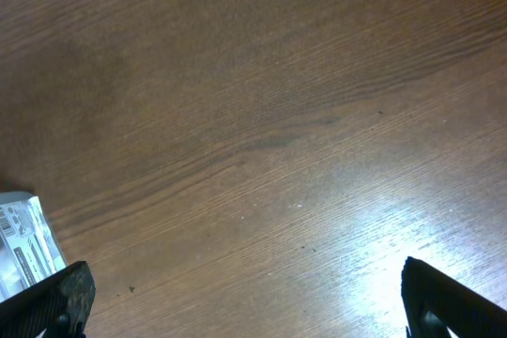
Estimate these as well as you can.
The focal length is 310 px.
Question: Give me the fingertip distance to the container seen at (9, 257). Use millimeters.
Answer: 191

